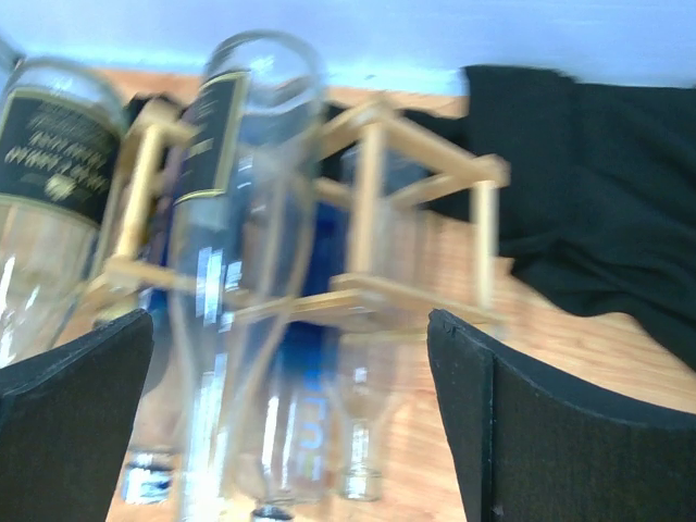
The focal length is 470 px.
Point [123, 326] is how far from point [126, 247]?
[A] 7.1 inches [B] 3.8 inches

[A] 7.1 inches

Note to self: check how much farther point [126, 247] is from the camera than point [123, 326].
[A] 13.1 inches [B] 6.3 inches

[B] 6.3 inches

How far off is point [638, 331] from whoever took this picture?
[A] 30.2 inches [B] 10.7 inches [C] 50.7 inches [D] 17.9 inches

[D] 17.9 inches

I need the actual distance from point [244, 111] to point [638, 331], not the on-screen one.
[A] 31.6 inches [B] 61.8 inches [C] 8.2 inches [D] 16.1 inches

[D] 16.1 inches

What's the depth of point [244, 111] in this frame?
[A] 10.2 inches [B] 6.2 inches

[A] 10.2 inches

How much farther into the scene does point [523, 250] lie than point [348, 352]?
[A] 11.5 inches [B] 7.7 inches [C] 5.1 inches [D] 17.2 inches

[C] 5.1 inches

Let me know the depth of point [15, 218].
[A] 10.5 inches [B] 20.1 inches

[A] 10.5 inches

